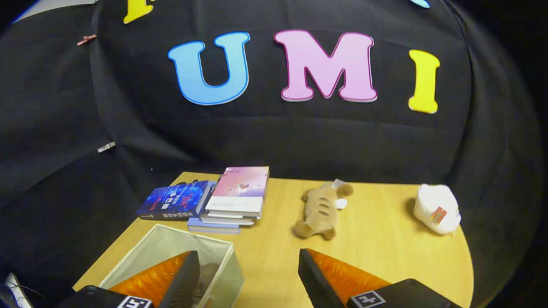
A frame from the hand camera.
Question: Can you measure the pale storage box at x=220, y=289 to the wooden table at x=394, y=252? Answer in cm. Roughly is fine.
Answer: 46 centimetres

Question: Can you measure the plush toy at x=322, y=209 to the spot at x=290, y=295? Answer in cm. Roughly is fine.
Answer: 28 centimetres

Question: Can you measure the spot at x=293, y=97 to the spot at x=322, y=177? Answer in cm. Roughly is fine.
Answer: 40 centimetres

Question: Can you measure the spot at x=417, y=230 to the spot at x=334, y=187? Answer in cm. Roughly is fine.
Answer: 34 centimetres

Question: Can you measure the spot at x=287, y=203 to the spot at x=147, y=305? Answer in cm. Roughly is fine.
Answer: 66 centimetres

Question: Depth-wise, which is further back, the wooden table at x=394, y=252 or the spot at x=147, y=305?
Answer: The wooden table at x=394, y=252

